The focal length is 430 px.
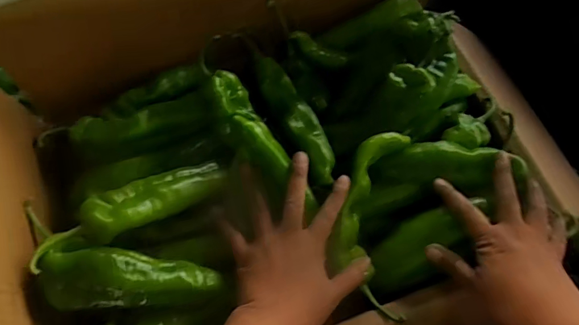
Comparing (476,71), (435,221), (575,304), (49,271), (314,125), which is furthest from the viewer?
(476,71)

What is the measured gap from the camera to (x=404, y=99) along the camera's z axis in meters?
0.447

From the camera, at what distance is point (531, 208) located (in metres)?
0.411

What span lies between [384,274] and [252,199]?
0.539ft

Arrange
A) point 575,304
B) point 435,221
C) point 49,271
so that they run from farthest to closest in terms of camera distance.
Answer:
1. point 435,221
2. point 49,271
3. point 575,304

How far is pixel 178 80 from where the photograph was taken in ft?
1.659

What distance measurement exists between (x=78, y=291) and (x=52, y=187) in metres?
0.186

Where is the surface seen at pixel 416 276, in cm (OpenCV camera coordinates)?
(13.2, 11.9, 44.4)

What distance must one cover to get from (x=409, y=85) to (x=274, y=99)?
5.78 inches

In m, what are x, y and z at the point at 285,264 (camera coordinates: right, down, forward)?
(-0.003, 0.092, 0.382)

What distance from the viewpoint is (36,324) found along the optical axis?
1.218ft

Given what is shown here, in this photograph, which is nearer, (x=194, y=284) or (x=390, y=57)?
(x=194, y=284)

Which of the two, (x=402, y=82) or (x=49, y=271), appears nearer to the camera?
(x=49, y=271)

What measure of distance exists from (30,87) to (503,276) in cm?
51.3

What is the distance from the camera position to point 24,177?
433 millimetres

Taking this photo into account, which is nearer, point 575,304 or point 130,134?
point 575,304

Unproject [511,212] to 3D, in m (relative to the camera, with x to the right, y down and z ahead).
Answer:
(0.208, 0.047, 0.401)

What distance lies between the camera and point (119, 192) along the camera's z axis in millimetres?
397

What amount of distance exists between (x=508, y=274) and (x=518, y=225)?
0.060 metres

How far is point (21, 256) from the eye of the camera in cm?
38.4

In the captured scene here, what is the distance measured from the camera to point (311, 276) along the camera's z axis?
0.387 meters

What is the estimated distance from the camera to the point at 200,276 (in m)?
0.397

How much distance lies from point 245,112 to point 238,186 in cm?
8.1
